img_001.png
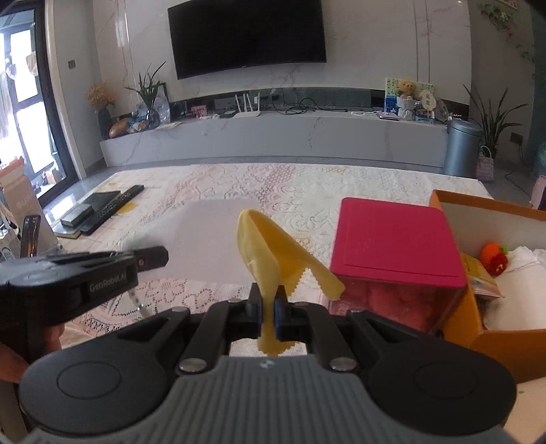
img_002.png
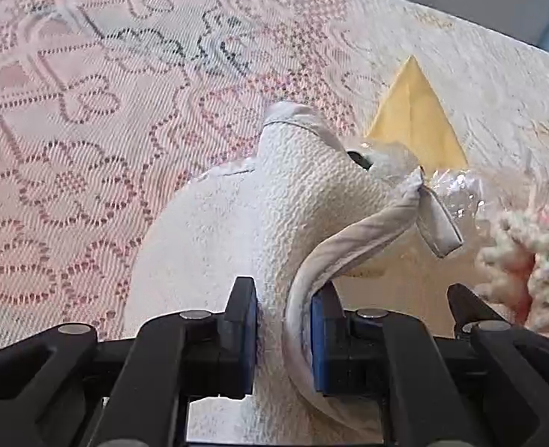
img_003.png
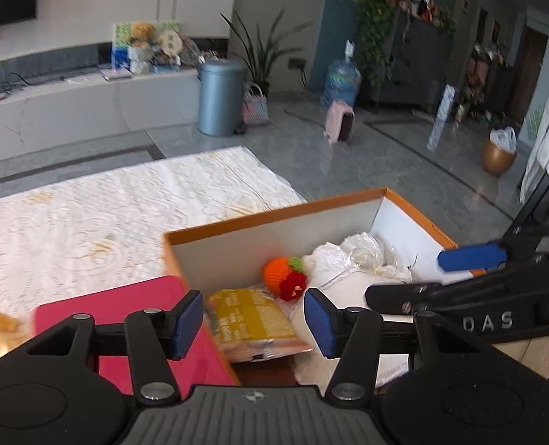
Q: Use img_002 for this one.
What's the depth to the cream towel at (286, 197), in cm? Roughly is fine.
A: About 15 centimetres
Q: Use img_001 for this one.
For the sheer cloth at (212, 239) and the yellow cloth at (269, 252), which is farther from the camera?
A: The sheer cloth
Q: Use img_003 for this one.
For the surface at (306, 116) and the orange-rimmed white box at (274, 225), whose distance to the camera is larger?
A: The surface at (306, 116)
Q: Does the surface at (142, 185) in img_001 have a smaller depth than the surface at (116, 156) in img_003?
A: Yes
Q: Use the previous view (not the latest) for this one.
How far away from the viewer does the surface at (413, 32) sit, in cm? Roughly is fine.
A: About 52 centimetres
